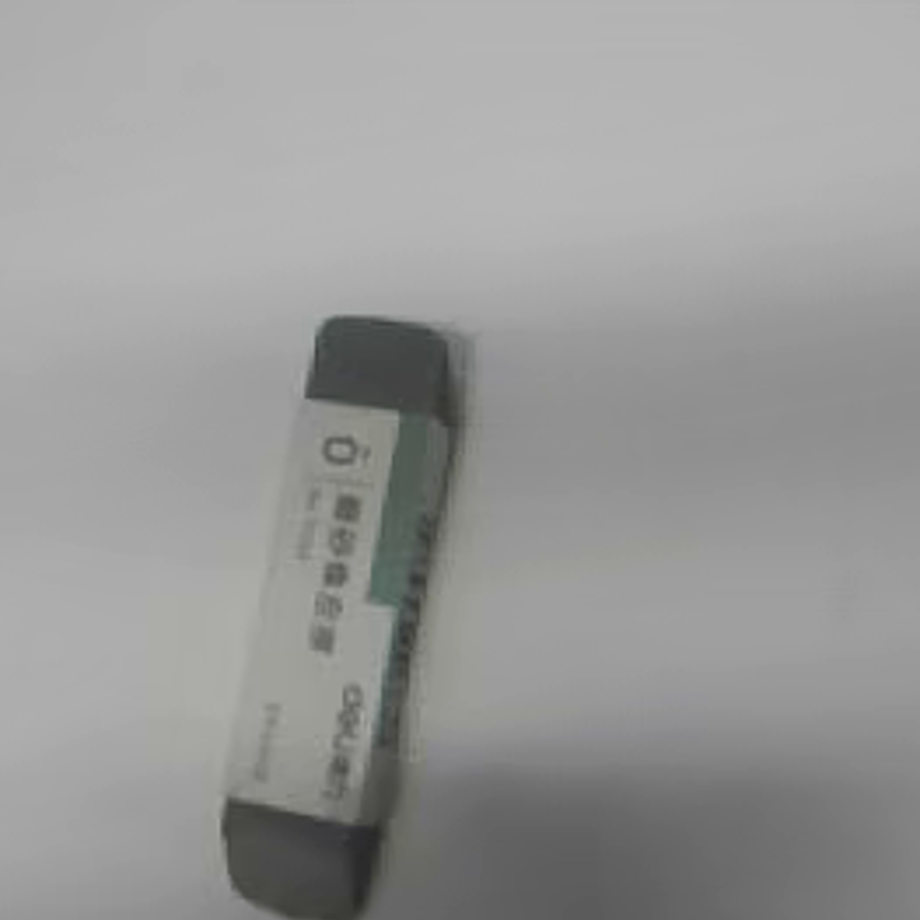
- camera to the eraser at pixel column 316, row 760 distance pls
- 183 mm.
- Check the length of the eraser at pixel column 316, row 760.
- 66 mm.
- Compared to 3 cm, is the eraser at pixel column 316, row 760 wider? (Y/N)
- N.
